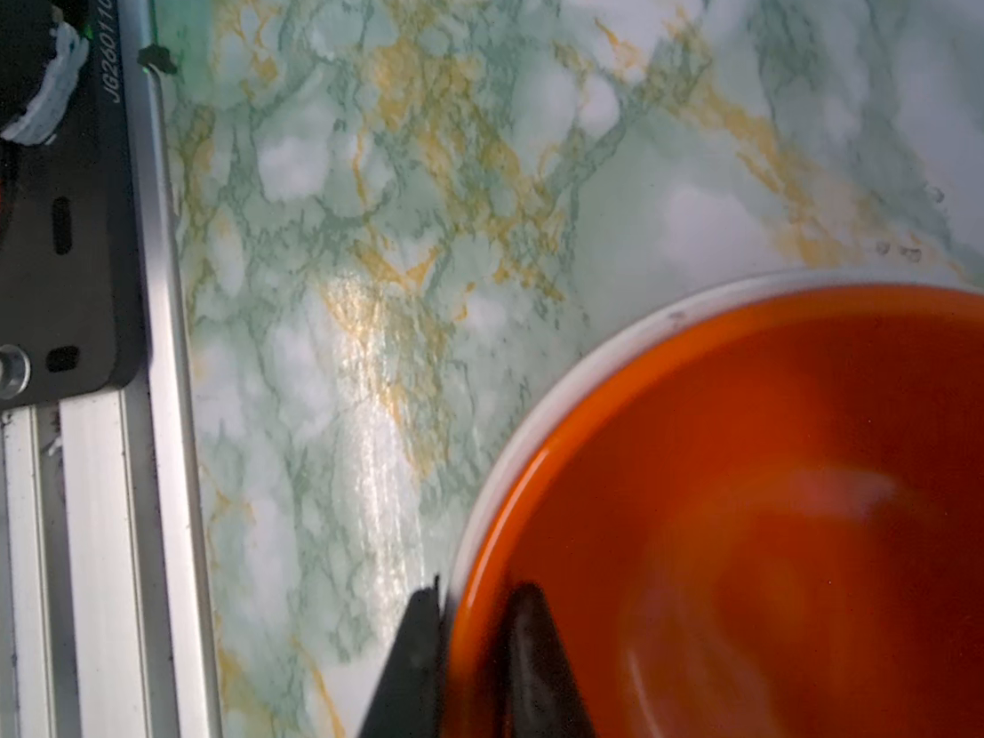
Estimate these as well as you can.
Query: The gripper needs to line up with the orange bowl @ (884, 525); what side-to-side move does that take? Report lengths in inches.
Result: Just about 3.1 inches right.
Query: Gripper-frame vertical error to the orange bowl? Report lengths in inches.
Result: I'd say 0.1 inches up.
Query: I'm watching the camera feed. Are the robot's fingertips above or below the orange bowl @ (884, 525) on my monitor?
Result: In the shot, the robot's fingertips are below the orange bowl @ (884, 525).
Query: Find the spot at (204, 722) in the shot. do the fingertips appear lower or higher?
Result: The fingertips are higher in the shot.
